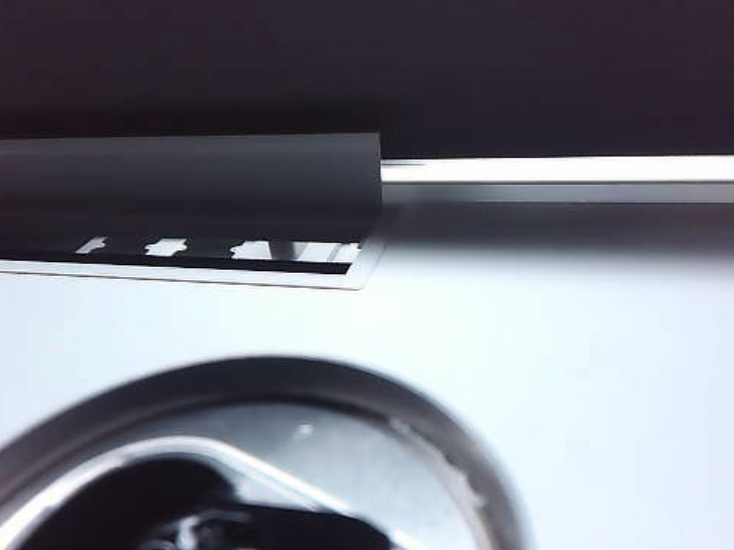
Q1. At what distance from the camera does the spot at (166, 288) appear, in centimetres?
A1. ~40.0 cm

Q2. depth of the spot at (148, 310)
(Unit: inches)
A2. ~14.9 in

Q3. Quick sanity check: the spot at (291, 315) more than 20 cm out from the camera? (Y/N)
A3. Y

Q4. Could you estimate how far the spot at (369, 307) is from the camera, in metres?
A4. ~0.357 m

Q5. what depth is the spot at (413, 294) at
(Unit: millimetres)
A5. ~364 mm

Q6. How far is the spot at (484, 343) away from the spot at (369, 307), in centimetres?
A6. ~6.8 cm

